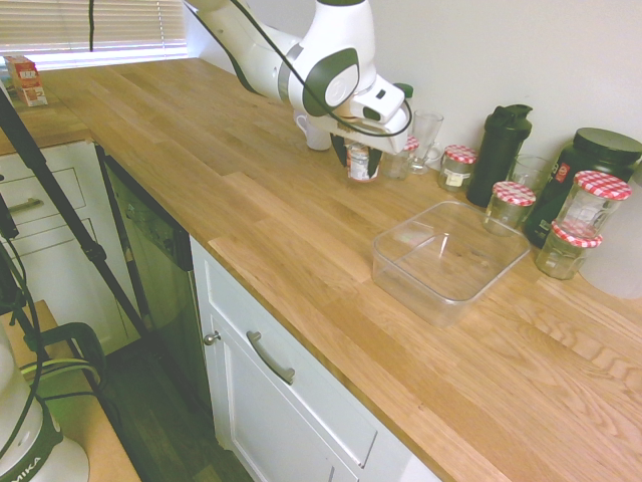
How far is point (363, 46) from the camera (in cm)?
55.8
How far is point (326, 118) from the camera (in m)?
0.725
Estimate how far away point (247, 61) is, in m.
0.557
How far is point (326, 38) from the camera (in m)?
0.516
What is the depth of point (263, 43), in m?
0.548
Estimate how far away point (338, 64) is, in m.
0.517
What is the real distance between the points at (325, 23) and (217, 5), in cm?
18.2
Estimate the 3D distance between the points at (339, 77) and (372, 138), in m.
0.181
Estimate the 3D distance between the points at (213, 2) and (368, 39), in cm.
25.6
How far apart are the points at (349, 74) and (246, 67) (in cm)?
14.9
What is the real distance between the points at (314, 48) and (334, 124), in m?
0.215
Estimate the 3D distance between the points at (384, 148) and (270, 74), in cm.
24.4
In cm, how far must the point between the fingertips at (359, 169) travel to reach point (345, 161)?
3.4
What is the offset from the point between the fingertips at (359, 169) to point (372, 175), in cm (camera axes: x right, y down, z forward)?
2.3, 1.8, -3.0
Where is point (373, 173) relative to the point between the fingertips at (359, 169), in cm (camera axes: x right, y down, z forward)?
2.5, 1.4, -3.1
